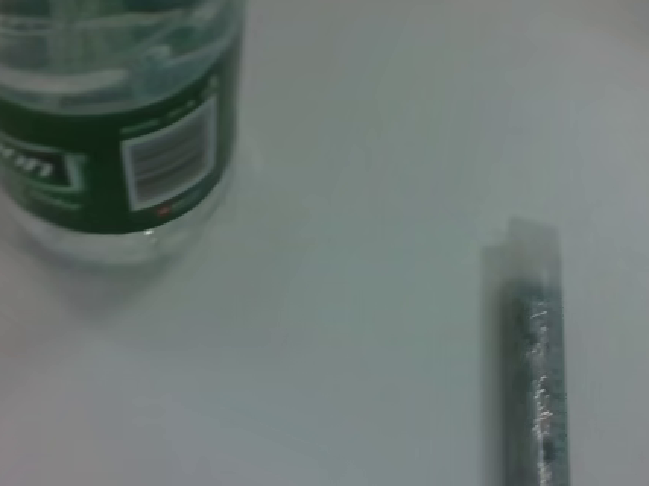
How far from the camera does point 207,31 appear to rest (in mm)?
166

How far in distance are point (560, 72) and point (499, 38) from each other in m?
0.02

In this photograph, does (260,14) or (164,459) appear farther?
(260,14)

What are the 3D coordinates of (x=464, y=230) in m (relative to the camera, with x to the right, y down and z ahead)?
(0.038, -0.004, 0.255)

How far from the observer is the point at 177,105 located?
6.96 inches

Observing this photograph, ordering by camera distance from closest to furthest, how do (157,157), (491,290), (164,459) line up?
1. (157,157)
2. (164,459)
3. (491,290)

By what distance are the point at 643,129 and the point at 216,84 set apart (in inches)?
5.77

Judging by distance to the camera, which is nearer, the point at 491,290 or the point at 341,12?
the point at 491,290

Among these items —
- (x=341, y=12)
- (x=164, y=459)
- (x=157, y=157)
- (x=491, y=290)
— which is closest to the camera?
(x=157, y=157)

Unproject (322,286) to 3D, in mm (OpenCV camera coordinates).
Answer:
(0, 11, 244)

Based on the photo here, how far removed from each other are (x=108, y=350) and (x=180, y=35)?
9.8 cm

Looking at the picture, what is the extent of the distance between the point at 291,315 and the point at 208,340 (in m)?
0.02

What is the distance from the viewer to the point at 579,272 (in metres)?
0.25

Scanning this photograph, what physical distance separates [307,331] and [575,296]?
73mm

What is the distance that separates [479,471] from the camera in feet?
0.75

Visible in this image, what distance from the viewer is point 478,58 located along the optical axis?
0.28 metres

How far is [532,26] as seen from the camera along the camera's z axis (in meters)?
0.28

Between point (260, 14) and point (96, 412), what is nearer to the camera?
point (96, 412)

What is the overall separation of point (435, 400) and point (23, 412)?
102 millimetres

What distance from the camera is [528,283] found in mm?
250

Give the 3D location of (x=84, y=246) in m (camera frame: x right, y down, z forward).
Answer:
(-0.058, 0.001, 0.221)

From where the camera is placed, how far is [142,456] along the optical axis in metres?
0.22

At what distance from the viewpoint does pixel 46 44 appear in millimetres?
153
